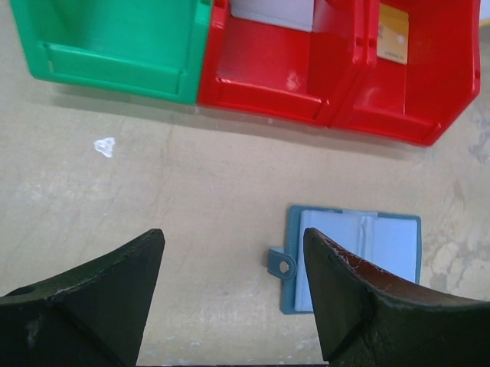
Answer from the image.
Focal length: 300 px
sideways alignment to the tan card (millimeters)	175 to the right
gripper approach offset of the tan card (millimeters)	282
